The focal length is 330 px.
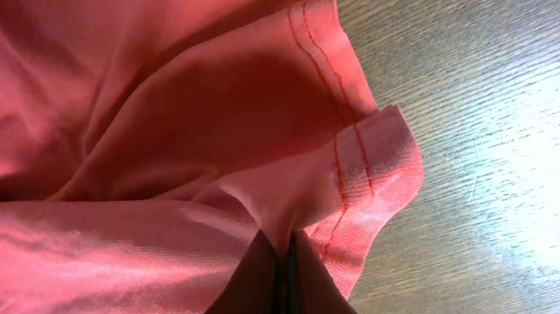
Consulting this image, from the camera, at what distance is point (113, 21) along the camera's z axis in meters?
0.168

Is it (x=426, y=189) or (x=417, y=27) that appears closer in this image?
(x=417, y=27)

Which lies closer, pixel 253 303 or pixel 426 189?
pixel 253 303

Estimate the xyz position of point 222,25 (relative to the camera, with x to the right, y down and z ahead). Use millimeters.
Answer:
(-28, -64, 161)

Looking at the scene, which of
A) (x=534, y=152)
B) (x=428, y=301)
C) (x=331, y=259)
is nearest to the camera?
(x=331, y=259)

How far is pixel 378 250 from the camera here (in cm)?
19.7

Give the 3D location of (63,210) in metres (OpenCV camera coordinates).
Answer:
(-0.129, 0.032, 0.198)

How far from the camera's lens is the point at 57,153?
0.202 metres

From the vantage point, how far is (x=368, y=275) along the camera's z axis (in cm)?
20.4

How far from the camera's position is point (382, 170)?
122 mm

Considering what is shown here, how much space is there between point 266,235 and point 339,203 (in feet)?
0.133

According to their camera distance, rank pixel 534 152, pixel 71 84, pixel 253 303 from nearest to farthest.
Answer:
pixel 253 303
pixel 534 152
pixel 71 84

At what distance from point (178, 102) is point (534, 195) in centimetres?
19.1

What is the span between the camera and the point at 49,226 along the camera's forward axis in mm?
198

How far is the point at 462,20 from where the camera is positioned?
14.8 cm

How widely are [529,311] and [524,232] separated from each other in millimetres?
55

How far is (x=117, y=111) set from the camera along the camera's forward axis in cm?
18.4

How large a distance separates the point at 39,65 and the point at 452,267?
0.851 ft

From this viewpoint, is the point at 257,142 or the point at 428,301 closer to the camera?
the point at 257,142

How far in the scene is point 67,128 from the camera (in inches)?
7.69

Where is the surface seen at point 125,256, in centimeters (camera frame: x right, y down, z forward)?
(-8.8, 5.6, 19.0)

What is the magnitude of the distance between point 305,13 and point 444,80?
0.241 ft

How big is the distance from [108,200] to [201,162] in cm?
6.7
